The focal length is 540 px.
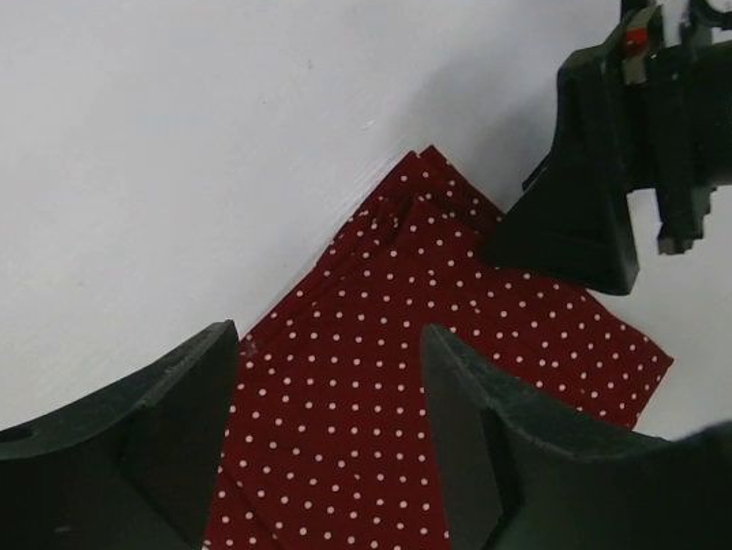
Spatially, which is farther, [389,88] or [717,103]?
[389,88]

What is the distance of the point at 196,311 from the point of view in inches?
11.70

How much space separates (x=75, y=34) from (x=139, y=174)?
9.0 cm

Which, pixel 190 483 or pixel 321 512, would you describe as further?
pixel 321 512

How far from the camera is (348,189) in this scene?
1.035ft

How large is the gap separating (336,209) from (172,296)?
0.11 m

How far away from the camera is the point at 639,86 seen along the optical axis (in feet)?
0.65

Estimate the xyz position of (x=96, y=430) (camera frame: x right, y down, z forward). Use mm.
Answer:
(-39, 22, 74)

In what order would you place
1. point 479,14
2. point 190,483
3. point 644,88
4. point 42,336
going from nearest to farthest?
point 190,483 < point 644,88 < point 42,336 < point 479,14

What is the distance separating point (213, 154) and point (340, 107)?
0.263 feet

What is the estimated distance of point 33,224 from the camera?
11.34 inches

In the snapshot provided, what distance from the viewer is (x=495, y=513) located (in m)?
0.08

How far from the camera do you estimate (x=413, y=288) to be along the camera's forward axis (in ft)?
0.98

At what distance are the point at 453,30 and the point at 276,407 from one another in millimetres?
250

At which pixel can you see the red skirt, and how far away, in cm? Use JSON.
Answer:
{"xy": [385, 374], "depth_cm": 29.5}

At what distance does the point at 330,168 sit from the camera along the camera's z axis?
315 mm

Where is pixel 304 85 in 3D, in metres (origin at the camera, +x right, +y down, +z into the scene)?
(-0.037, -0.113, 0.316)

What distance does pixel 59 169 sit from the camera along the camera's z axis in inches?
11.51
